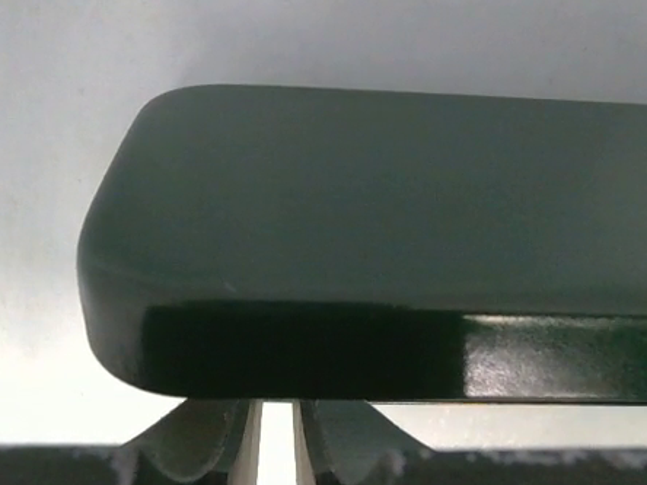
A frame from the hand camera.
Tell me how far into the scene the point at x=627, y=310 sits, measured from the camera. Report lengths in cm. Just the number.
6.9
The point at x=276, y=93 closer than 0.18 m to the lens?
yes
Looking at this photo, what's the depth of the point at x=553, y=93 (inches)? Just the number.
5.6
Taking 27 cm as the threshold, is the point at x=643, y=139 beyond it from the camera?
no
